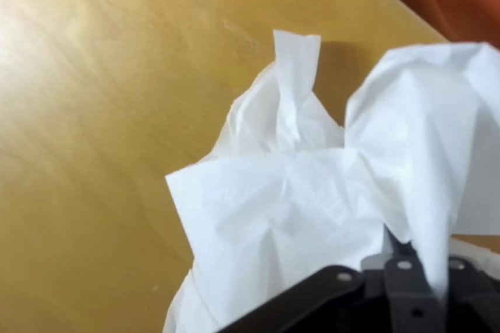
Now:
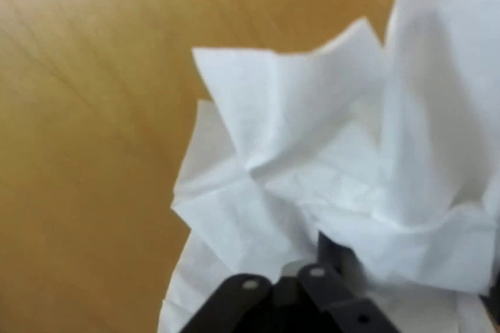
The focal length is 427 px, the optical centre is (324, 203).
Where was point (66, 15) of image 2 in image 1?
[16, 117]
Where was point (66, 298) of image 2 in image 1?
[42, 316]
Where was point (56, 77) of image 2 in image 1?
[14, 157]
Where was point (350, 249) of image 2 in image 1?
moved
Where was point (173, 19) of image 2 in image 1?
[82, 106]
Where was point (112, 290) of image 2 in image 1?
[74, 302]
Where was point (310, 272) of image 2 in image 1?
on the gripper
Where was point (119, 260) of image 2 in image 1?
[75, 277]
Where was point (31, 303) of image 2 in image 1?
[17, 325]
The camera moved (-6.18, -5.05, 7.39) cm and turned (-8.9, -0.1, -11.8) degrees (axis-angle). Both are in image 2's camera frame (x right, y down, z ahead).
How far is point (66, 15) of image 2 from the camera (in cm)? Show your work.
Same point in image 1: (16, 117)
Lens distortion: small
Without the rotation = (16, 117) rotated by (8.9, 0.1, 11.8) degrees = (32, -20)
Parallax in y = -20 - 15 = -35 px
Pixels from centre = -20 - 203 = -223 px
Depth = (focal length * move down - pixels from centre * move ahead) / parallax = (427 * (-5.05) - (-223) * 7.39) / (-35) = (-2156.35 - (-1647.97)) / (-35) = -508.38 / (-35) = 14.5 cm
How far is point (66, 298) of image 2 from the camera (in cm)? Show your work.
Same point in image 1: (42, 316)
Lens distortion: small
Without the rotation = (42, 316) rotated by (8.9, 0.1, 11.8) degrees = (38, 190)
Parallax in y = 190 - 298 = -108 px
Pixels from centre = 190 - 203 = -13 px
Depth = (focal length * move down - pixels from centre * move ahead) / parallax = (427 * (-5.05) - (-13) * 7.39) / (-108) = (-2156.35 - (-96.07)) / (-108) = -2060.28 / (-108) = 19.1 cm
